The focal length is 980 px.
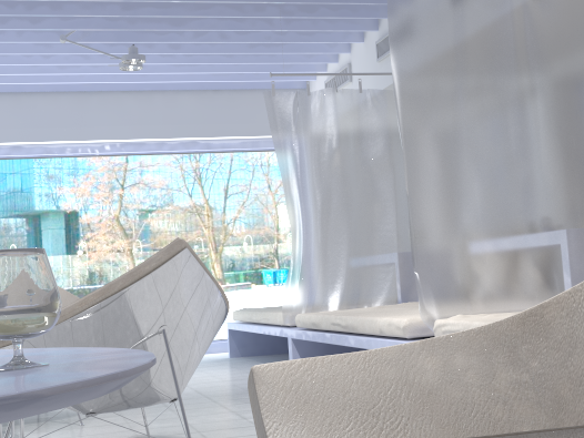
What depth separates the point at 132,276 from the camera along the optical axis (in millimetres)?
3092

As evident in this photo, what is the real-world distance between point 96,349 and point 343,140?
18.4 feet

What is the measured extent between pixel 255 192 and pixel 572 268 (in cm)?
689

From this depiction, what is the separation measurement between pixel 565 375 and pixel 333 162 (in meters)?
5.13

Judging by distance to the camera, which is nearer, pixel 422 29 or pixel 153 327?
pixel 153 327

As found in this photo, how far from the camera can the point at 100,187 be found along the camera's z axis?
10.7 metres

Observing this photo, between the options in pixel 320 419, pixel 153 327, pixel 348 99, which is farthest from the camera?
pixel 348 99

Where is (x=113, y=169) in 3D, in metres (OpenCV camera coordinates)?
(-1.93, -0.55, 10.72)

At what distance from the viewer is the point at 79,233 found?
34.7ft

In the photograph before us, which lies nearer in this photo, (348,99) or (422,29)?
(422,29)

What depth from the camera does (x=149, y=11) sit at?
261 inches

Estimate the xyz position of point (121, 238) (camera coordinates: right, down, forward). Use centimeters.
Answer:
(-184, 21, 1068)

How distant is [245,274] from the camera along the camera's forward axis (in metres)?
11.0

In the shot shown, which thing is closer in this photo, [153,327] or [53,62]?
[153,327]

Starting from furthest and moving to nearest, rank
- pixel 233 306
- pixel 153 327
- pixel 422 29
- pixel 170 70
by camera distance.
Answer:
pixel 233 306 > pixel 170 70 > pixel 422 29 > pixel 153 327

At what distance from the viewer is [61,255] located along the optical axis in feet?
34.5

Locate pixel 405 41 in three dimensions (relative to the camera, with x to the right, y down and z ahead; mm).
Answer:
(503, -786, 4314)

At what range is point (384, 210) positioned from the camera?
6.57 m

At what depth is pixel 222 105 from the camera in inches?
364

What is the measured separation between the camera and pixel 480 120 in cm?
440

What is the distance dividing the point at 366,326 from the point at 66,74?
4.71 metres

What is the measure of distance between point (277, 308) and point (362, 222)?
1.61 metres

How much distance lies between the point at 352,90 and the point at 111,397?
3.81 metres
